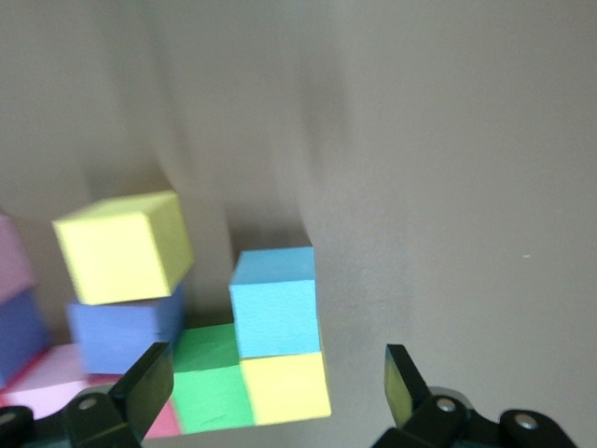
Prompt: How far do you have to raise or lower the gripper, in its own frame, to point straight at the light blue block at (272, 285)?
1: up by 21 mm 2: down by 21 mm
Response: 1

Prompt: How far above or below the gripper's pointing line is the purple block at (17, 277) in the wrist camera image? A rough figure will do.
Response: Up by 9 mm.

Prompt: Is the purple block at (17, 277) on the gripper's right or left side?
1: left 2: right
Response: 1

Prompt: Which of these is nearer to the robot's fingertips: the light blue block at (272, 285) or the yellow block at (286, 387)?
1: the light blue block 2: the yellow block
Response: 1

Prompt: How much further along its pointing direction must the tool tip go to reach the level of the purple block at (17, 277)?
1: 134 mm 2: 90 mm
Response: 1

